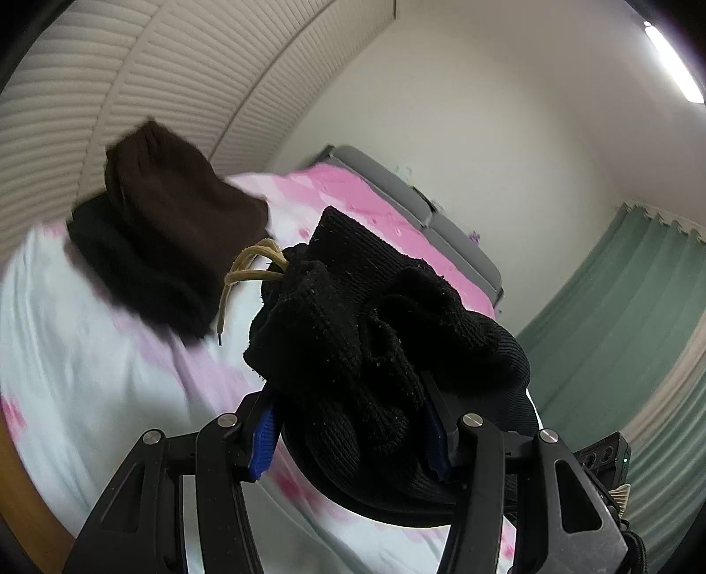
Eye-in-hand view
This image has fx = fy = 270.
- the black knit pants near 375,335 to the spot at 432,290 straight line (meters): 0.03
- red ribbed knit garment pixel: not in view
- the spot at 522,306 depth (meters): 2.38
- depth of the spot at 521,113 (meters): 1.69
